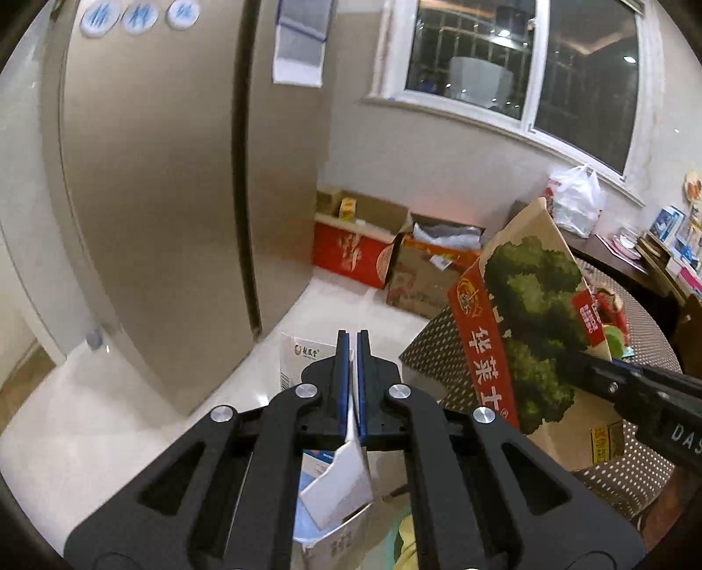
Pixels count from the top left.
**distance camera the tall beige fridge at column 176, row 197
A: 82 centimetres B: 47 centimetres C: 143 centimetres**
B

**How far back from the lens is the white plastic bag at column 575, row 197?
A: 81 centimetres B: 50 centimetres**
A

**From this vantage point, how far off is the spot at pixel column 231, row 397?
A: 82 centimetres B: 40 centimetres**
A

